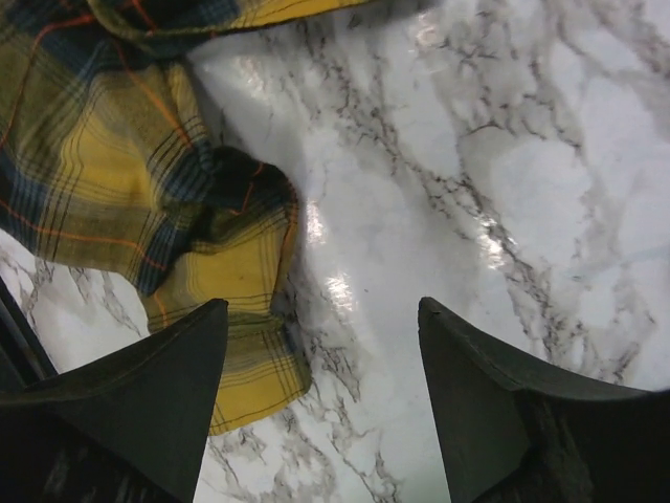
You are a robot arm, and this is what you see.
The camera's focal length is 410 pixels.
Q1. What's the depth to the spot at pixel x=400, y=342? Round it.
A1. 24 centimeters

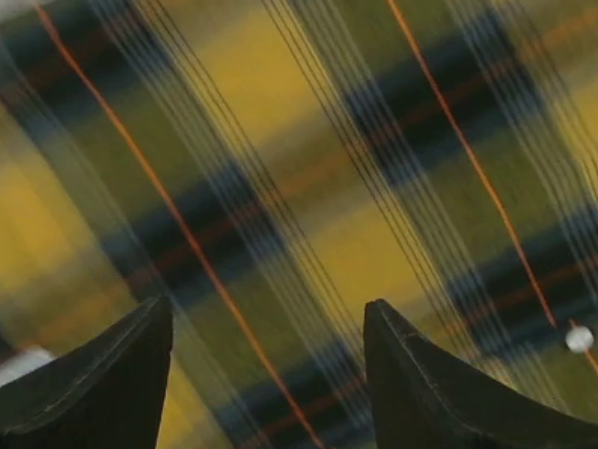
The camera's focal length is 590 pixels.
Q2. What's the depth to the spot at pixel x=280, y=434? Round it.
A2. 30 centimeters

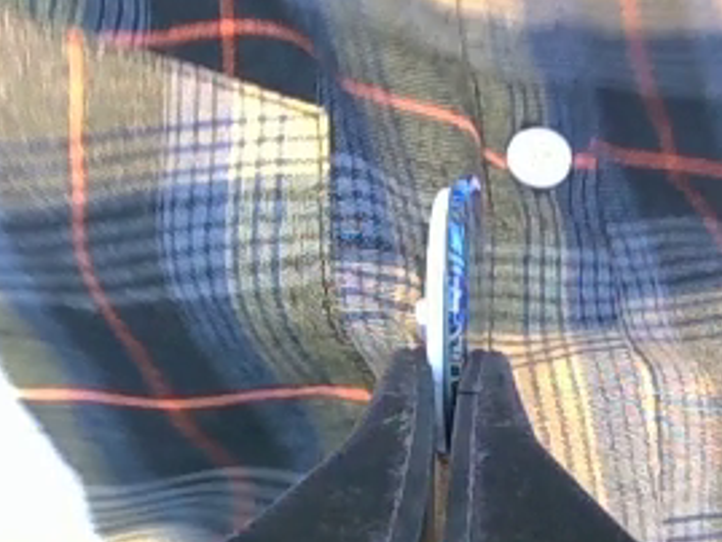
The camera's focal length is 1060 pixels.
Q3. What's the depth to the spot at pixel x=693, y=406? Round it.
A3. 19 centimeters

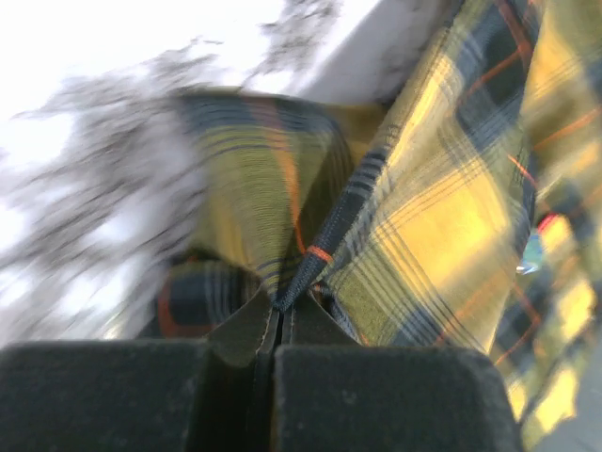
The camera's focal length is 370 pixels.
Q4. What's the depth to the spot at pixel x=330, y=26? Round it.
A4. 19 centimeters

